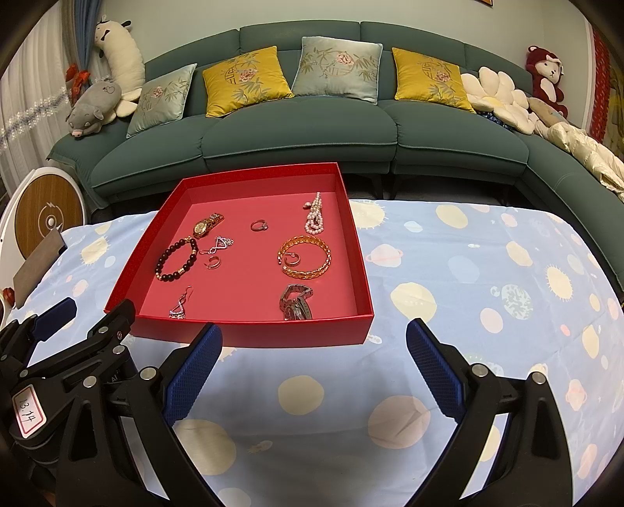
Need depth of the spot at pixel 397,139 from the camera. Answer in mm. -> 732
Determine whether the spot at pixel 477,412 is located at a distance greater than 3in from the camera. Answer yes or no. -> no
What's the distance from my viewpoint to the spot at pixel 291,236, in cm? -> 28.8
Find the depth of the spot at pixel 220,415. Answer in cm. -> 14.6
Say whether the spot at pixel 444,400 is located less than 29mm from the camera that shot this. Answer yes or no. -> no
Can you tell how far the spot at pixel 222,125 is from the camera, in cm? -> 77.7
